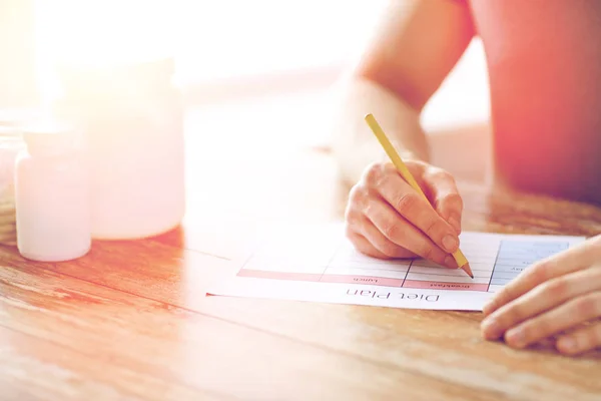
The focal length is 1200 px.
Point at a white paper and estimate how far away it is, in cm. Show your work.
Position in the image: (381, 279)
Endpoints: (212, 291), (582, 240)
Span in pixels = √((582 - 212)² + (291 - 240)²) = 373 px
True span ≈ 27.8 cm
Distance = focal length · true span / span in pixels = 1200 · 27.8 / 373 = 89.4 cm
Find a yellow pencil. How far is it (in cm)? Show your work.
Position in the image: (411, 180)
Endpoints: (369, 114), (473, 277)
Span in pixels = √((473 - 369)² + (277 - 114)²) = 193 px
True span ≈ 14.5 cm
Distance = focal length · true span / span in pixels = 1200 · 14.5 / 193 = 90.2 cm
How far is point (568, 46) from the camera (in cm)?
114.5
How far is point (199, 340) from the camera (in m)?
0.793
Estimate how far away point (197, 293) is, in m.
0.865
